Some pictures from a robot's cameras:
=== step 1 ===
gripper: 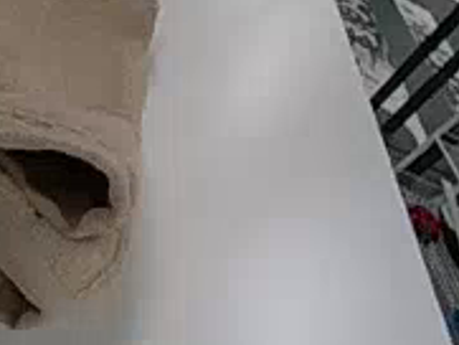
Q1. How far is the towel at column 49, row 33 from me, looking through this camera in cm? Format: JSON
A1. {"value_cm": 41.8}

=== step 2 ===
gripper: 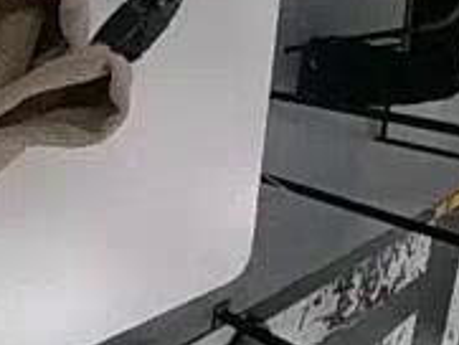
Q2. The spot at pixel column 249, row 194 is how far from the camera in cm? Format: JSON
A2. {"value_cm": 67.2}

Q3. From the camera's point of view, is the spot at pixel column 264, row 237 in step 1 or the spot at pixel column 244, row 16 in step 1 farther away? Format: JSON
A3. {"value": "spot at pixel column 244, row 16 in step 1"}

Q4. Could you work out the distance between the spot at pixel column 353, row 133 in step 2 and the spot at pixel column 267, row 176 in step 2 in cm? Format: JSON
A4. {"value_cm": 91.2}

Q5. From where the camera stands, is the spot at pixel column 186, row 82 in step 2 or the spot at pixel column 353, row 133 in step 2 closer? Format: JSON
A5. {"value": "spot at pixel column 186, row 82 in step 2"}

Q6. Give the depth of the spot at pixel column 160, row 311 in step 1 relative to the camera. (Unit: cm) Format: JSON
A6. {"value_cm": 32.2}

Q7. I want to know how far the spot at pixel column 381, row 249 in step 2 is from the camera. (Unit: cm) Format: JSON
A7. {"value_cm": 354.4}

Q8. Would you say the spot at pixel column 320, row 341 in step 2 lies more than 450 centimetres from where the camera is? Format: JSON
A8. {"value": false}

